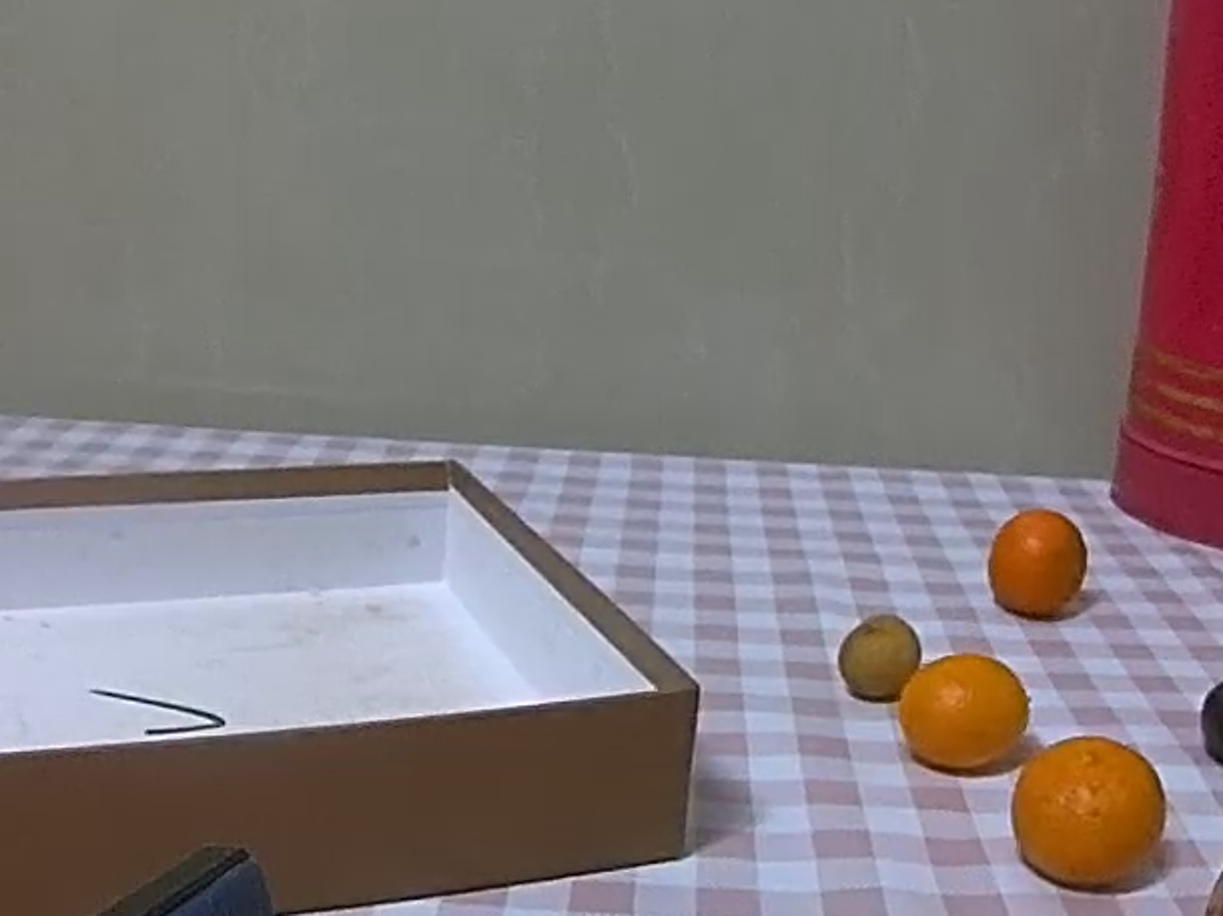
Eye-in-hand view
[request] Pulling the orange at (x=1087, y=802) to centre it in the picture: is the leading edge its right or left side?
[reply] left
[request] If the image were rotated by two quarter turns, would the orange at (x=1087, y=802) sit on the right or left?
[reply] left
